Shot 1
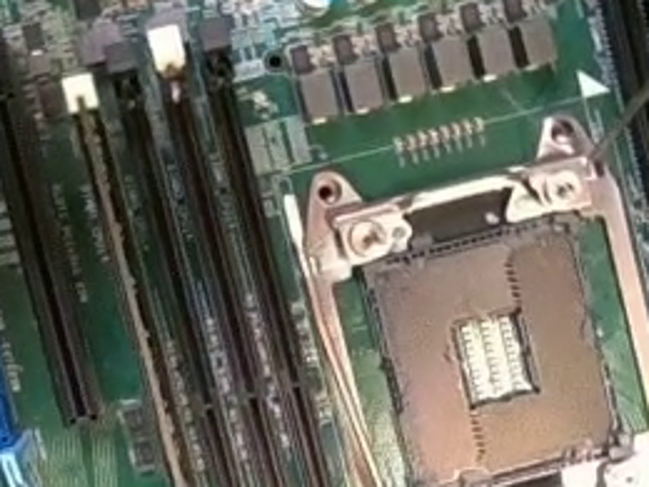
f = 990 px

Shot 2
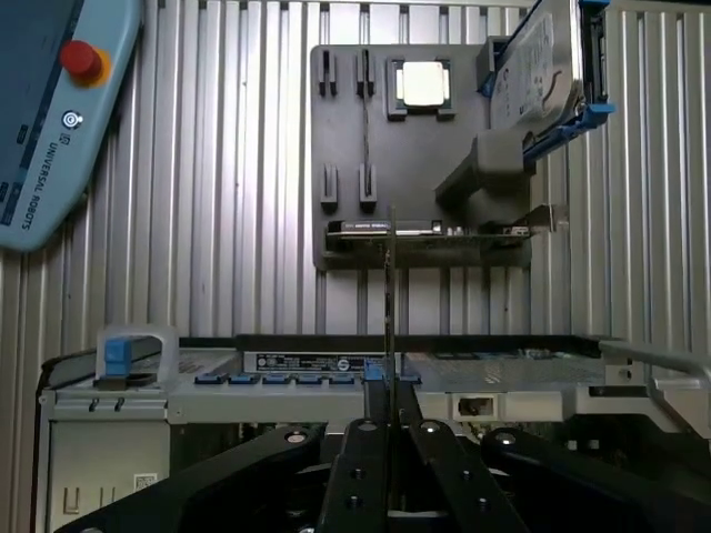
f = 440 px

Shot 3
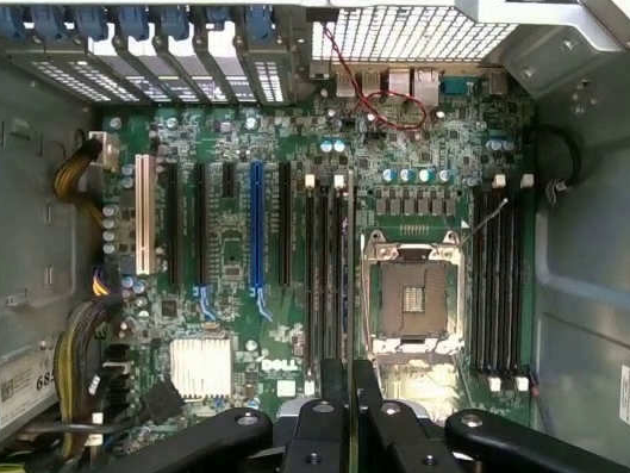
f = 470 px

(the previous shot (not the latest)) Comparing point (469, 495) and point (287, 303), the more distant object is point (287, 303).
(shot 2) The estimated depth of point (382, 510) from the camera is 7.4 cm.
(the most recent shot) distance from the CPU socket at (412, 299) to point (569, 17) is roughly 20.5 cm
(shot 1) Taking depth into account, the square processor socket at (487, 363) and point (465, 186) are 4.2 cm apart.
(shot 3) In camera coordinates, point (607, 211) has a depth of 26.4 cm.
